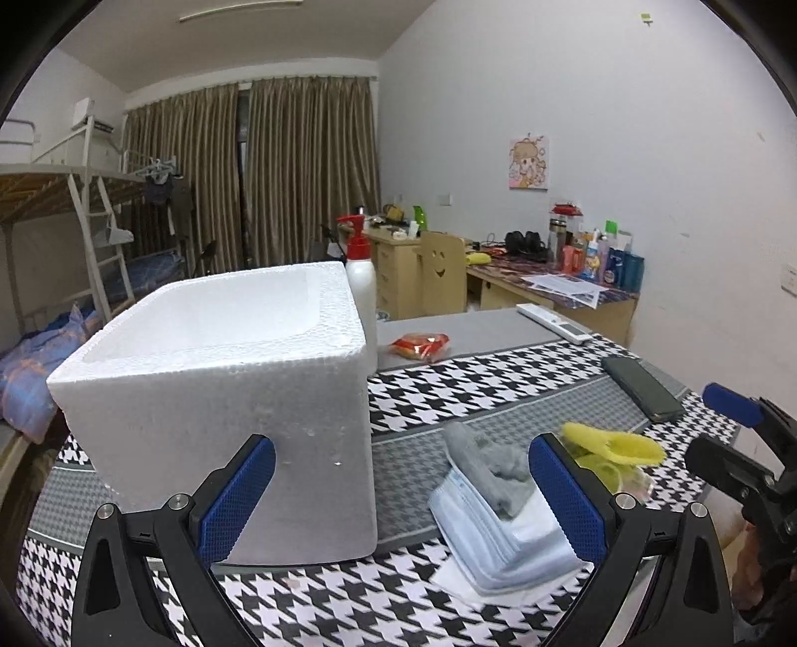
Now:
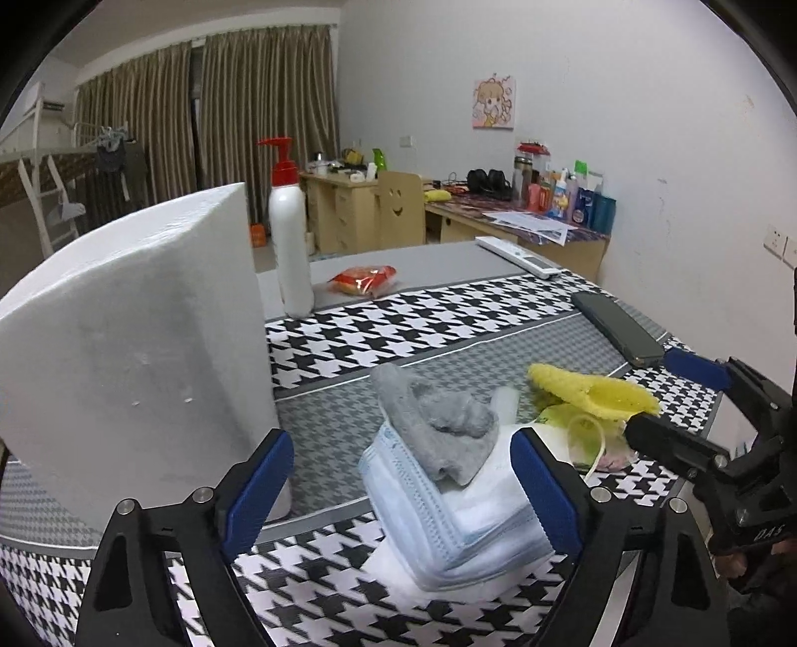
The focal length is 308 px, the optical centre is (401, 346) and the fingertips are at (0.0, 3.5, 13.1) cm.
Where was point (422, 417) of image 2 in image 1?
[484, 463]
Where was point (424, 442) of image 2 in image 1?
[487, 481]
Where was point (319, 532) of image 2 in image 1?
[394, 553]
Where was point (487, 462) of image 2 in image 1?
[530, 499]
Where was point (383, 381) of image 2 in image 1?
[454, 435]
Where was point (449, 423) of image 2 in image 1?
[501, 469]
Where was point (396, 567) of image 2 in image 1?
[458, 578]
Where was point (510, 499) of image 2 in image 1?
[547, 525]
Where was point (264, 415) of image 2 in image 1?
[366, 461]
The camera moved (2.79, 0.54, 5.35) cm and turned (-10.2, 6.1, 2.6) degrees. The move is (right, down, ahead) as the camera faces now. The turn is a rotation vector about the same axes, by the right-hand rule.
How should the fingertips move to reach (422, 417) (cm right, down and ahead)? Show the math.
In image 1: (484, 463)
Lens distortion: too large to triangulate
Depth by eye ≈ 15.4 cm
Right of the camera ≈ 1.1 cm
Down from the camera ≈ 3.7 cm
From the fingertips = (right, down, depth) - fingertips = (1.1, 3.7, 15.4) - (0.0, 3.5, 13.1) = (1.1, 0.2, 2.3) cm
Between the fingers? no
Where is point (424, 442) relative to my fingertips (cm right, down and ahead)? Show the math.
In image 1: (487, 481)
Lens distortion: too large to triangulate
Depth by eye ≈ 14.3 cm
Right of the camera = (x - centre x) × depth / focal length = (424 - 401) × 14.3 / 308 = 1.1 cm
Down from the camera = (y - centre y) × depth / focal length = (442 - 346) × 14.3 / 308 = 4.5 cm
From the fingertips = (right, down, depth) - fingertips = (1.1, 4.5, 14.3) - (0.0, 3.5, 13.1) = (1.1, 1.0, 1.2) cm
Between the fingers? maybe
